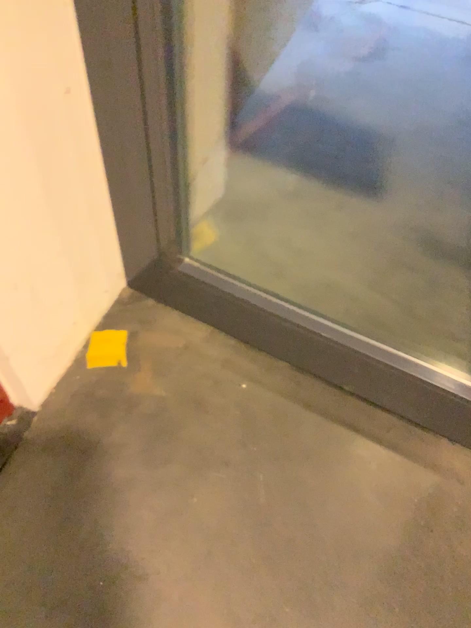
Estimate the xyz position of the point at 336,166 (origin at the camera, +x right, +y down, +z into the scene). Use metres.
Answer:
(0.40, -0.56, 2.09)

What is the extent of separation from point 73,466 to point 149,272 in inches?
22.6

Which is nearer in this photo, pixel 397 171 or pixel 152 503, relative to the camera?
pixel 152 503

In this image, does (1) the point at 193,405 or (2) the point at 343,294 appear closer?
(1) the point at 193,405

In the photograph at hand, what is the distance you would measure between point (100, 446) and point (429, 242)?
128 centimetres

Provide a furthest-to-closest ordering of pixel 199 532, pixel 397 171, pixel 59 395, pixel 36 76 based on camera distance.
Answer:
1. pixel 397 171
2. pixel 59 395
3. pixel 199 532
4. pixel 36 76

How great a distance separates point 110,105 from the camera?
3.76 ft

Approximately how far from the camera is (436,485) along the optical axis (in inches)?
51.5

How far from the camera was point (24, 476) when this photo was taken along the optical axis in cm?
128

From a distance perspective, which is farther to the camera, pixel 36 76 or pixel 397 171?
pixel 397 171

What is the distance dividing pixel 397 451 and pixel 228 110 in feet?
4.07

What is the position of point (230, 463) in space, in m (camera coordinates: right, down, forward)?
(-0.01, 0.39, 1.32)

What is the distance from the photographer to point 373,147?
7.15 ft

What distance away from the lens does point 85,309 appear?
4.80 ft

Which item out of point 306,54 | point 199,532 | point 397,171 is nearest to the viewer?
point 199,532

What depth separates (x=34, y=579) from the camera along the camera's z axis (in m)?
1.14

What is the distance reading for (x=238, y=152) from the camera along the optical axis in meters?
2.11

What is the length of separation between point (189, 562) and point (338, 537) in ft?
1.14

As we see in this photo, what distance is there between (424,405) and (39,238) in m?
1.01

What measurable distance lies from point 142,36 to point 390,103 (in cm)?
171

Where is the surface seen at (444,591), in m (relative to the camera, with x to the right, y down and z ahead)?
(0.46, 0.63, 1.17)

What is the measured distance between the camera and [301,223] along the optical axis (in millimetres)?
1888

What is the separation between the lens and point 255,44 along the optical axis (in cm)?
230
